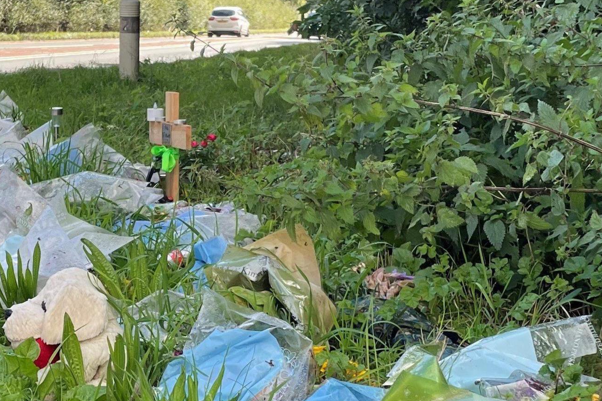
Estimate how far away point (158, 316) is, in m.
3.01
